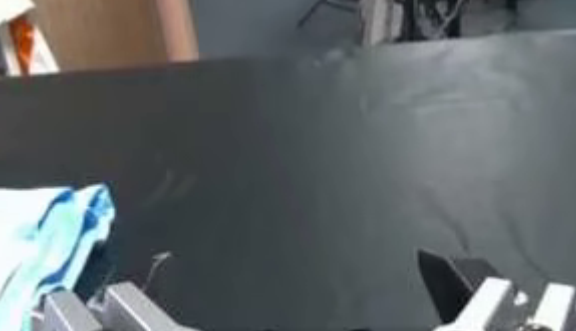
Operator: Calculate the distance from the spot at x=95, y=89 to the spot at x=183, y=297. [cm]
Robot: Roughly 34.8 cm.
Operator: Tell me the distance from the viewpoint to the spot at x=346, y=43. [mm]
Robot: Roughly 3178 mm.
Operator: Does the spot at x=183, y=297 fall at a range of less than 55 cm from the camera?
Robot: Yes.
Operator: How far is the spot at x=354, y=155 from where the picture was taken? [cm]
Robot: Roughly 45.7 cm.
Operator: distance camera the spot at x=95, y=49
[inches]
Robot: Roughly 80.5 in.
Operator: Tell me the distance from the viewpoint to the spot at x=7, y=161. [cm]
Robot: Roughly 52.1 cm.
